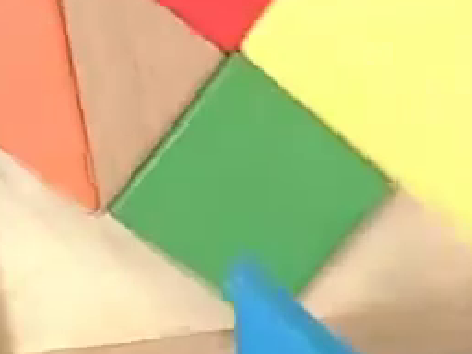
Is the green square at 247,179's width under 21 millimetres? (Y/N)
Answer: N.
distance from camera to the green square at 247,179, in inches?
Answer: 5.9
